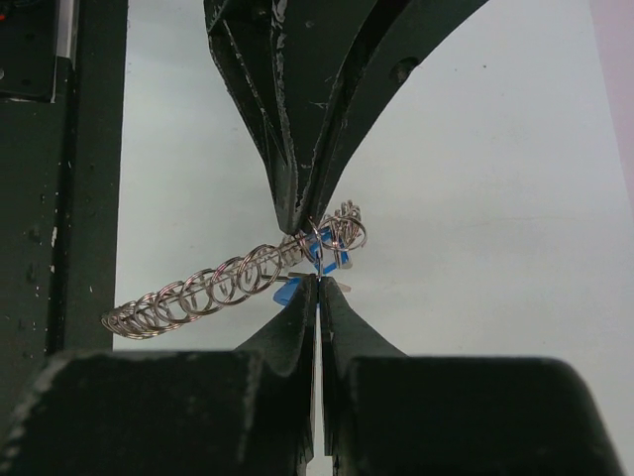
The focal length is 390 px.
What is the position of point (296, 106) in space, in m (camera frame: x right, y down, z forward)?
(-0.007, -0.037, 0.105)

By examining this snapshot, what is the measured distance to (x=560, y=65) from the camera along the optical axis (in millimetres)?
579

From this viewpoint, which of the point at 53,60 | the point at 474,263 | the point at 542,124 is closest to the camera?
the point at 53,60

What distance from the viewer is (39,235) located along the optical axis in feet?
0.937

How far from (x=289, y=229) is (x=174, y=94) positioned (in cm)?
26.0

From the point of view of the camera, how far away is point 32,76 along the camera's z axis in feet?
0.986

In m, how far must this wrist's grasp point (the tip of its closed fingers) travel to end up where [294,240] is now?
0.024

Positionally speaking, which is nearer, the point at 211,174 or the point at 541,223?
the point at 211,174

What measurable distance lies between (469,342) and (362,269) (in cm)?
14.9

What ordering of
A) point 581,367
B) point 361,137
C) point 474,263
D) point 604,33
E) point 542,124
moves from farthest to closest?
1. point 604,33
2. point 542,124
3. point 581,367
4. point 474,263
5. point 361,137

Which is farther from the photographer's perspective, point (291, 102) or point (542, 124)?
point (542, 124)

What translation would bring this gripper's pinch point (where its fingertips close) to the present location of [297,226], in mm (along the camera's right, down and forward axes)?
(-8, -22, 3)

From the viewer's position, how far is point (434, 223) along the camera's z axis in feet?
1.414

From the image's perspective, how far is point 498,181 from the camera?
18.98 inches

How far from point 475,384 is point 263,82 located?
11.5 cm

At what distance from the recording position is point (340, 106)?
0.370 ft

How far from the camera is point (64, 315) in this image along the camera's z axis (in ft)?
0.945

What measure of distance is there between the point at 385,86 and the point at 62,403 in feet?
0.342

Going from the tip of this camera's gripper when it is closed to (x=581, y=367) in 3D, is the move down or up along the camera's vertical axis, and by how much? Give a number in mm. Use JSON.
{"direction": "down", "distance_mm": 141}

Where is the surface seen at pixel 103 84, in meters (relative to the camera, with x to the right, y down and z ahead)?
(-0.188, -0.134, 0.330)

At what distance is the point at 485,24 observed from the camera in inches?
20.89

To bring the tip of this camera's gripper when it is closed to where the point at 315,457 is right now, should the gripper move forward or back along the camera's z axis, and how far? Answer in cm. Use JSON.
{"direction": "back", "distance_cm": 4.0}

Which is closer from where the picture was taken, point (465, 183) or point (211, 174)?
point (211, 174)

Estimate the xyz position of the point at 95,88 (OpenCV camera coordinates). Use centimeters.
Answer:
(-19.3, -13.0, 32.8)

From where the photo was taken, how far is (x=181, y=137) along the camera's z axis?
34.3 centimetres

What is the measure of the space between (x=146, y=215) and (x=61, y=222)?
0.063 m

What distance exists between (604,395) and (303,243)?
0.524 metres
